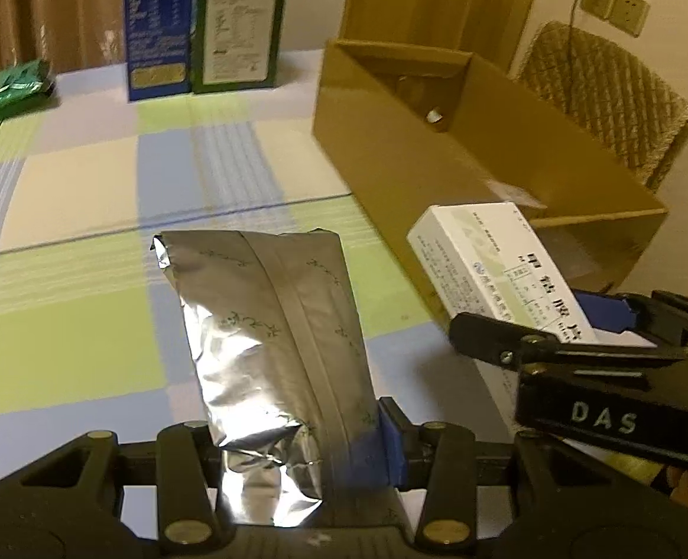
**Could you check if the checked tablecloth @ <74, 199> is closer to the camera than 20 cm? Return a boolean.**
False

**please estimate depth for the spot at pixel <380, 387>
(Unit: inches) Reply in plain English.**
The depth of the spot at pixel <380, 387> is 11.6 in.

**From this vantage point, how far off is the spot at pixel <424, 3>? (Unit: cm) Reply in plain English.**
Measured from the camera, the spot at pixel <424, 3> is 75.8 cm away.

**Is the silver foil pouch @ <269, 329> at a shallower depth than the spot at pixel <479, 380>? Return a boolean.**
True

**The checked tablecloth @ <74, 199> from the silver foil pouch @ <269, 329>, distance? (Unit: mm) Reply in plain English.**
distance from the checked tablecloth @ <74, 199> to the silver foil pouch @ <269, 329> is roughly 365 mm

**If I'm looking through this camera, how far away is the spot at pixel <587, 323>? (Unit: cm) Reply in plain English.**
From the viewpoint of this photo, the spot at pixel <587, 323> is 19.3 cm away.

